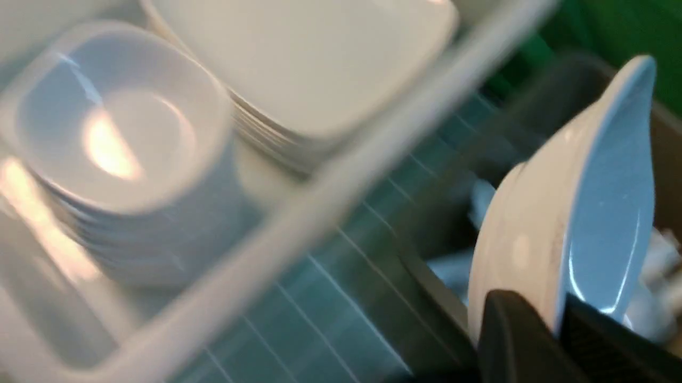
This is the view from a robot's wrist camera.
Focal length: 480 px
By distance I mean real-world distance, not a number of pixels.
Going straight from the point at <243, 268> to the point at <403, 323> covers 0.195 metres.
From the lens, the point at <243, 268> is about 0.275 metres away.
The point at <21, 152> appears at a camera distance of 0.279 metres.
